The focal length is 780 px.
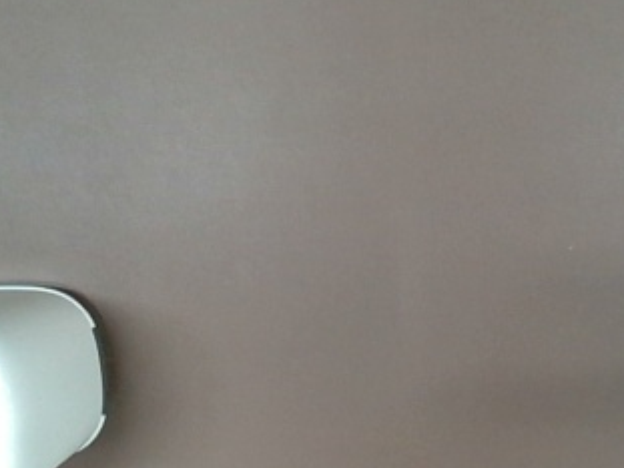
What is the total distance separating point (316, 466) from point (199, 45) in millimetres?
339

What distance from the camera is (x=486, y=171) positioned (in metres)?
0.60

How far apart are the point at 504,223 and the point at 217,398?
26.5 centimetres

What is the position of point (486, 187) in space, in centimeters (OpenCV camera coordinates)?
(13.4, -3.5, 59.8)

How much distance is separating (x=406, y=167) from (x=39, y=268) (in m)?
0.30

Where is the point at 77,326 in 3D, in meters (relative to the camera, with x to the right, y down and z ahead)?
(-0.175, 0.070, 0.592)

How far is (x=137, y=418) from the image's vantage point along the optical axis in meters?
0.63

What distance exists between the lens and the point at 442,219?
601mm

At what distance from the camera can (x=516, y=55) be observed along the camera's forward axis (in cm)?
59.2

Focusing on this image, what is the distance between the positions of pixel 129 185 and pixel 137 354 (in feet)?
0.43

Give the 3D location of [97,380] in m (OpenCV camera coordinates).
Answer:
(-0.165, 0.114, 0.603)

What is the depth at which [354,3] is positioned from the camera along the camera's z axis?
0.60m

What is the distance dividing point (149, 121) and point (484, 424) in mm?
352

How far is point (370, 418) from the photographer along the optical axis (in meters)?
0.61

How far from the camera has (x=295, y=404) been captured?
2.021 feet

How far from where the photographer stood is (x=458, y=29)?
1.952 ft

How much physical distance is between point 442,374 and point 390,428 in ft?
0.20

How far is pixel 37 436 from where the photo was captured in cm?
49.8
